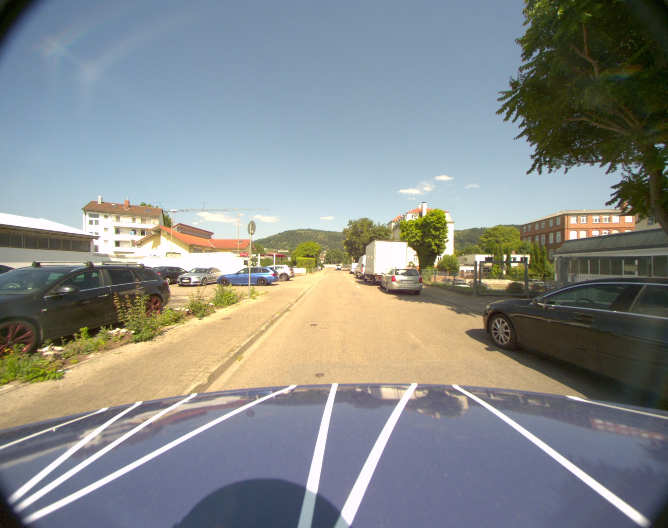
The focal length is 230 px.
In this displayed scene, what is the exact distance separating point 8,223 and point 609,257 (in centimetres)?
5125

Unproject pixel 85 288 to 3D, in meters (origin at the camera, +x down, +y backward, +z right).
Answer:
(0.54, -5.96, -6.34)

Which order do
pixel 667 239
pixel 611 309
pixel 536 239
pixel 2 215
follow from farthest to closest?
pixel 536 239
pixel 2 215
pixel 667 239
pixel 611 309

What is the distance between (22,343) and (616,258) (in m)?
41.4

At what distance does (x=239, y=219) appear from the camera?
73.5 feet

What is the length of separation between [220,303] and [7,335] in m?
4.49

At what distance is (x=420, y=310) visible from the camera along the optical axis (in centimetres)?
996

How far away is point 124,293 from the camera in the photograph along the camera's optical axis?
5.46 metres

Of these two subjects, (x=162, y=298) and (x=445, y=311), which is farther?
(x=445, y=311)

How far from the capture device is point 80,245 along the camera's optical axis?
686 inches

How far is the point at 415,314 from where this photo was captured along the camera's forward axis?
8.90 m

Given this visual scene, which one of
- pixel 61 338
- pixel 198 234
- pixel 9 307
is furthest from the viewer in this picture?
pixel 198 234

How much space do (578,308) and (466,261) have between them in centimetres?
7197

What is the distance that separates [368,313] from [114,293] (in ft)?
23.6

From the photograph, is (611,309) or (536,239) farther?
(536,239)

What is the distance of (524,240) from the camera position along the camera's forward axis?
74223mm

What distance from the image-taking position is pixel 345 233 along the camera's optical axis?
60369mm

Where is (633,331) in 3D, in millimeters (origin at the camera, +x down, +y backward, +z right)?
(695, -2516, 3203)

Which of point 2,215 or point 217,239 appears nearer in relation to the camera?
point 2,215

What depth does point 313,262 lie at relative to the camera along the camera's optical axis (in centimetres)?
4082

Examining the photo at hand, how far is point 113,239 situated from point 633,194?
7344 centimetres

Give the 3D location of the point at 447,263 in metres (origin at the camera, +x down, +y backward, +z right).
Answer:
(-0.79, -59.03, 28.32)

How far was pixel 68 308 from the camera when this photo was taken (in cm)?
430
